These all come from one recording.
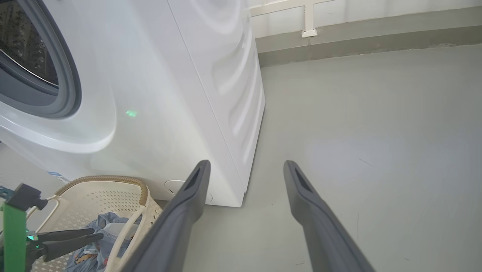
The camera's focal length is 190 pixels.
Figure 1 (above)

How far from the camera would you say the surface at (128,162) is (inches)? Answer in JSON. {"estimate_in": 14}
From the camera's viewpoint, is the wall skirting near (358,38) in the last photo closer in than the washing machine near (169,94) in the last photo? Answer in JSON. {"estimate": false}
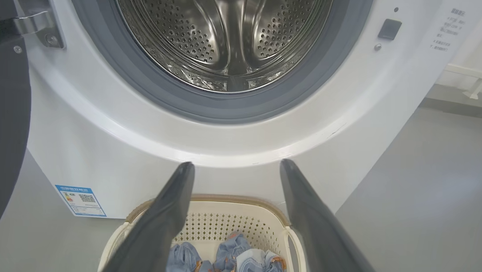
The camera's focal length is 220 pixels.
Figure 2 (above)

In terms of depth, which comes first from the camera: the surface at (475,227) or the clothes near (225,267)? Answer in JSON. {"estimate": "clothes near (225,267)"}
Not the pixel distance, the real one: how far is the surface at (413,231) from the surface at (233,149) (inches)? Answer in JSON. {"estimate_in": 21}
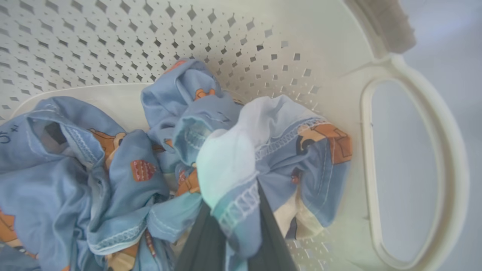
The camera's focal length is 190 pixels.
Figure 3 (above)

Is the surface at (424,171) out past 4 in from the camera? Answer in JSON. {"estimate": true}
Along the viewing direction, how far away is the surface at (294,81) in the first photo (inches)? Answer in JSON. {"estimate_in": 29}
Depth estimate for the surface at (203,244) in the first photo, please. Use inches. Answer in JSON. {"estimate_in": 15}
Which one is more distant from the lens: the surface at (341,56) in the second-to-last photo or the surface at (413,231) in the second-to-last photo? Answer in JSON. {"estimate": "surface at (413,231) in the second-to-last photo"}
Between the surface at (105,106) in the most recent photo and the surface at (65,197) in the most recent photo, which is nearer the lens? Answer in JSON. {"estimate": "surface at (65,197) in the most recent photo"}
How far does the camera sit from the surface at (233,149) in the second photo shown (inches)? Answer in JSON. {"estimate_in": 14}
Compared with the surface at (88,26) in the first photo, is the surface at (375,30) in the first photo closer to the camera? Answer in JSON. {"estimate": false}
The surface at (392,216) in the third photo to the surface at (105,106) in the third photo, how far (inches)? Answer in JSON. {"estimate_in": 13}
